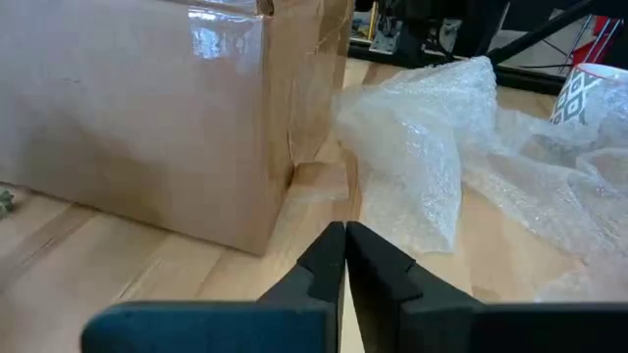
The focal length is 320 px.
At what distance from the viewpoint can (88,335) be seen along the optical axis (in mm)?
36

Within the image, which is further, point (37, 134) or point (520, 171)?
point (520, 171)

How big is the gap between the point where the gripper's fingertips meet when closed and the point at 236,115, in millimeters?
104

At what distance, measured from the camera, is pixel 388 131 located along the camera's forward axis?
312 mm

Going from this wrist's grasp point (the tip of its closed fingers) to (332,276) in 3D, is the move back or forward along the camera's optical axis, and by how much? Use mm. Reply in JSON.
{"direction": "back", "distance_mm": 43}

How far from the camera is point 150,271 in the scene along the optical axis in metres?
0.220

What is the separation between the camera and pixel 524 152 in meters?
0.381

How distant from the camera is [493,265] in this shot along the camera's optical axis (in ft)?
0.820

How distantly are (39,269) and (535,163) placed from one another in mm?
461

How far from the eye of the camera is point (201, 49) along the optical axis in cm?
15.8

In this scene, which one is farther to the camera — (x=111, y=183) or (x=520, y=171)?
(x=520, y=171)

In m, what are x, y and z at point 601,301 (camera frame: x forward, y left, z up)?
(0.226, -0.204, -0.087)

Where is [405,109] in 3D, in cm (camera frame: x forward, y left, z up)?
(31.9, -8.9, 7.1)

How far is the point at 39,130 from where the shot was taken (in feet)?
0.734

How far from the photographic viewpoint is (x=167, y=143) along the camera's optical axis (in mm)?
201

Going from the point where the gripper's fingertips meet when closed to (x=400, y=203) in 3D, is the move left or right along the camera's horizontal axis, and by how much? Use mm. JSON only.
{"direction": "right", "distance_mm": 65}

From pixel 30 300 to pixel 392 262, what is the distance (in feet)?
0.785

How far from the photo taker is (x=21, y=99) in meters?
0.209

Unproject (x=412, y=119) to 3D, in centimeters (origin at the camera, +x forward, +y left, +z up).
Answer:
(31.0, -9.4, 6.0)

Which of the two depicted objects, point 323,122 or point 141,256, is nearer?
point 141,256

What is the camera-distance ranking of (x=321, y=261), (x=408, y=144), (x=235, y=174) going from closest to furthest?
1. (x=321, y=261)
2. (x=235, y=174)
3. (x=408, y=144)

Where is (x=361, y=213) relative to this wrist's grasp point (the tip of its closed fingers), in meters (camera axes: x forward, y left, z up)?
(0.169, -0.029, -0.010)

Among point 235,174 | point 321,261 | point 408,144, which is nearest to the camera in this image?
point 321,261

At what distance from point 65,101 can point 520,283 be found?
34.2 centimetres

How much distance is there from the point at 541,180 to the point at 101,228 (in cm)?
41.7

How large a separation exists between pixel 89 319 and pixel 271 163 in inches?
5.75

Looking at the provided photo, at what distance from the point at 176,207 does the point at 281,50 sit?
0.458ft
